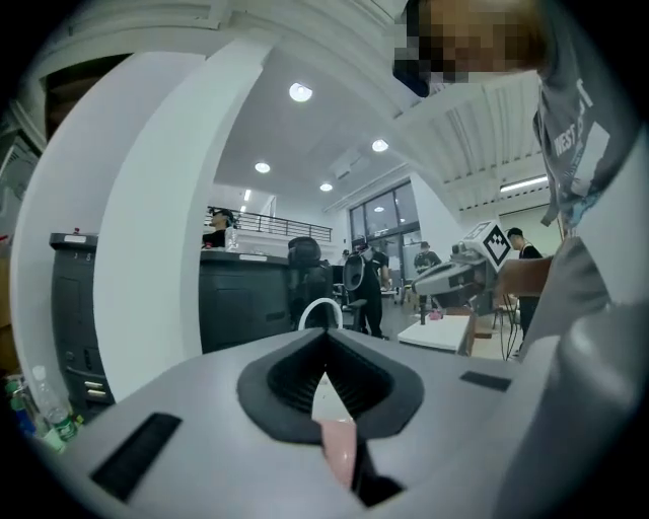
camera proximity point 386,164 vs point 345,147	point 345,147
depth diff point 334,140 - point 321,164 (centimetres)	-107
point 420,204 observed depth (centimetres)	440
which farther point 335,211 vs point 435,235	point 335,211
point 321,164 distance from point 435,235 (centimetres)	431
